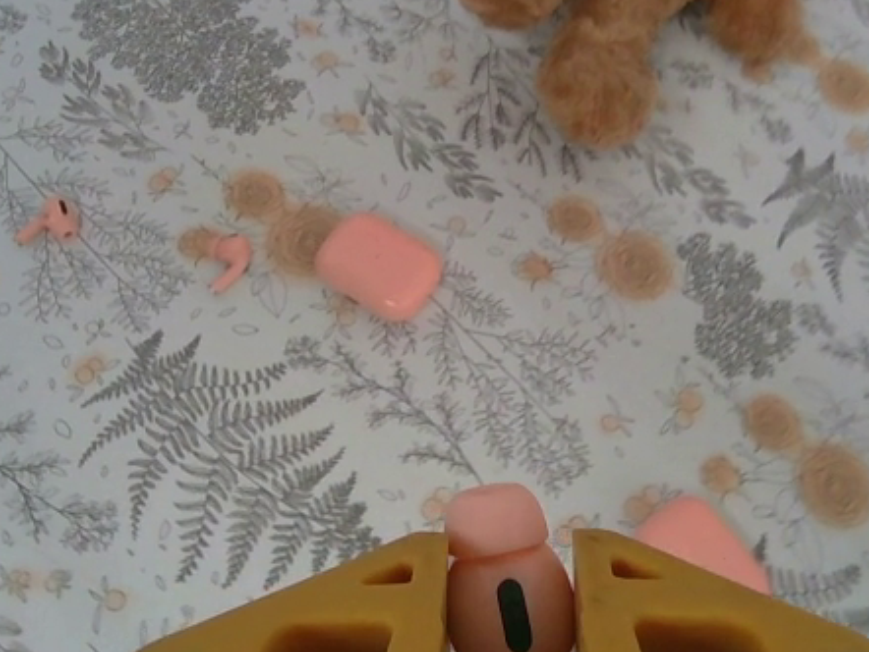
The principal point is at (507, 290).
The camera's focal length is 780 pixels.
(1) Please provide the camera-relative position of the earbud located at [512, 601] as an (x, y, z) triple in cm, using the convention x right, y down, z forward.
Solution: 0.1, 3.5, 8.6
